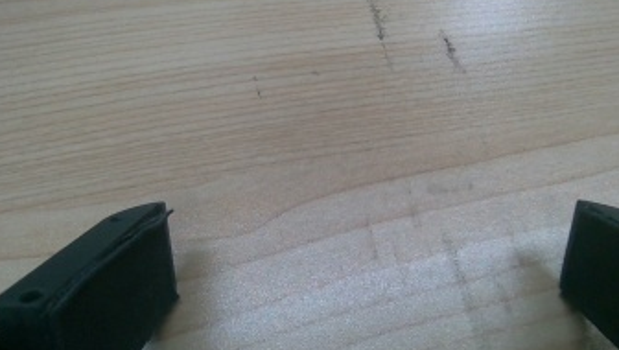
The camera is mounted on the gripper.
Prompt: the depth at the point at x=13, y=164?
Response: 5in or so.

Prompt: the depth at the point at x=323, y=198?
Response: 4in or so.

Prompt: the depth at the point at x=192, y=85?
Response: 5in or so.

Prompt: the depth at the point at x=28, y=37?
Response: 6in or so.

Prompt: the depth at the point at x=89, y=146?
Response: 5in or so.

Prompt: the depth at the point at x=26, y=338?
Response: 2in or so.

